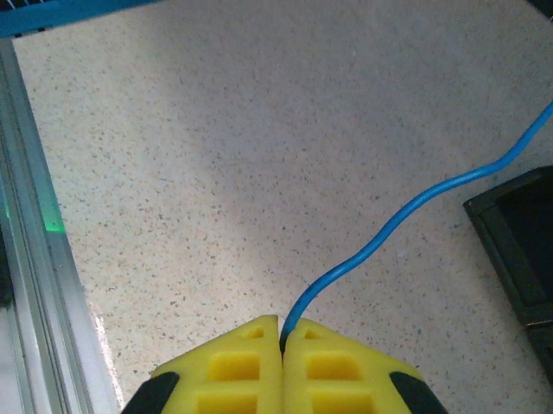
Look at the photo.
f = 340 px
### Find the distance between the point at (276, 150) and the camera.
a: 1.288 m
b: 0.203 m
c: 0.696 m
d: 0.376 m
d

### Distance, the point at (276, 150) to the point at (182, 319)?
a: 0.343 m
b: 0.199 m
b

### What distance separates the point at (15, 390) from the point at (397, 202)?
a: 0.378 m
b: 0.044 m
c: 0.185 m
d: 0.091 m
a

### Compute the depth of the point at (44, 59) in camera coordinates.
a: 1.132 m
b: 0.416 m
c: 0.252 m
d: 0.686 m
b

